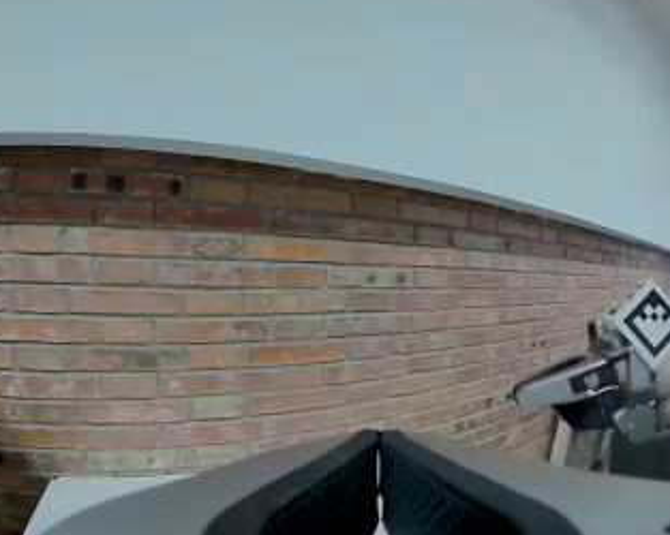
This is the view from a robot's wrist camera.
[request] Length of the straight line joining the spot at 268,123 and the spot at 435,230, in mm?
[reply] roughly 523mm
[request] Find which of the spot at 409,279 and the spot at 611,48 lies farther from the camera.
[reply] the spot at 611,48
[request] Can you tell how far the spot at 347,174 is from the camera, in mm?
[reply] roughly 674mm
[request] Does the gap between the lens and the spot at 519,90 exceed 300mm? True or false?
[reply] true
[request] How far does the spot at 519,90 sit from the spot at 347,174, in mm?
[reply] roughly 580mm
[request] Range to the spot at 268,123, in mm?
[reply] roughly 543mm
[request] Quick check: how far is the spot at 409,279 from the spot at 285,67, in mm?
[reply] roughly 572mm
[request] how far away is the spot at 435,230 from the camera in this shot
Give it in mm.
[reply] roughly 854mm
